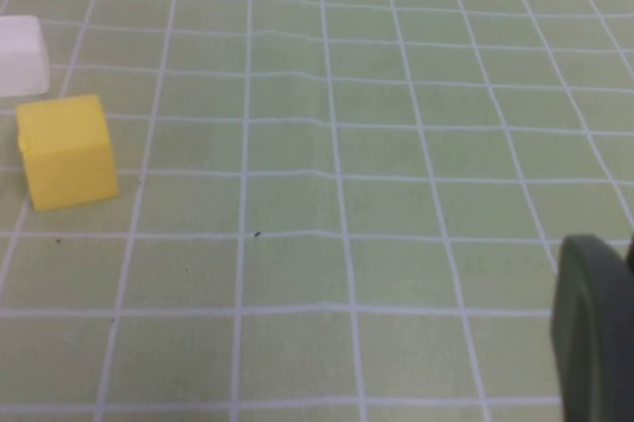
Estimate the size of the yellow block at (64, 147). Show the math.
True size ≈ 4.8 cm
Edges: (57, 99), (74, 204)
Size in the image = √((74 - 57)² + (204 - 99)²) = 106 px
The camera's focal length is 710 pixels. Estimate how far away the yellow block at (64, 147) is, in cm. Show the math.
Distance from the camera = focal length · true size / size in the image = 710 · 4.8 / 106 = 32.2 cm
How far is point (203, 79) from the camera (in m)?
0.408
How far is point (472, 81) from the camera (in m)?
0.443
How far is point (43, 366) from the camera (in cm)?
26.9
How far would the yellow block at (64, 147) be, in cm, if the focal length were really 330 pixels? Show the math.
Distance from the camera = focal length · true size / size in the image = 330 · 4.8 / 106 = 14.9 cm
